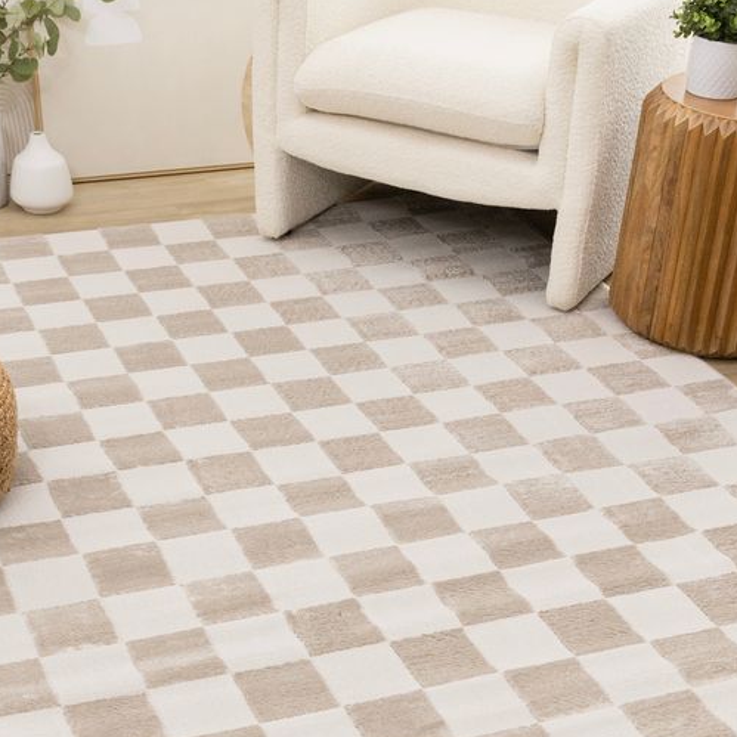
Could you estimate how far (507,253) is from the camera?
3.53 m

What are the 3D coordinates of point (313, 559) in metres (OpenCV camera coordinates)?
(-0.09, 0.31, 2.36)

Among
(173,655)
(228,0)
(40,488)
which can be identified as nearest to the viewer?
(173,655)

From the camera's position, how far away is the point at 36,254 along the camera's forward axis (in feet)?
11.1

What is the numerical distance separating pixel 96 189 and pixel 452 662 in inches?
81.5

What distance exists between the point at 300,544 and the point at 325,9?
1445 millimetres

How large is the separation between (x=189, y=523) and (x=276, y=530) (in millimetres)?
146

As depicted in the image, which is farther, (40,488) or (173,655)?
(40,488)

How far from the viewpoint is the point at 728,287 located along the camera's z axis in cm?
298

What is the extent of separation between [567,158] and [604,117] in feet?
0.37

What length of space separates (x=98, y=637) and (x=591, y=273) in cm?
156

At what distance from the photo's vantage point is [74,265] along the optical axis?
3353 millimetres

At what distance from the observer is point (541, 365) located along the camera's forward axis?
3025mm

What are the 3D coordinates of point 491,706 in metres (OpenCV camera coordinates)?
(0.17, 0.48, 2.06)

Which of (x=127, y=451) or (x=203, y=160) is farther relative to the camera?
(x=203, y=160)

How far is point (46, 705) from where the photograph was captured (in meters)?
2.01

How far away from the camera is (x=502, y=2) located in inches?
142

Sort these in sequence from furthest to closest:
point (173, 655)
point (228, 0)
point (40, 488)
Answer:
point (228, 0) > point (40, 488) > point (173, 655)

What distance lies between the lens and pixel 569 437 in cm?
276

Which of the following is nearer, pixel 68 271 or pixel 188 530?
pixel 188 530

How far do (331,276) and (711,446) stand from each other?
101 centimetres

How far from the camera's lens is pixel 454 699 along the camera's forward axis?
2.07m

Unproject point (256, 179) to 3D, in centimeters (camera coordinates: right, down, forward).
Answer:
(-27, -45, 349)
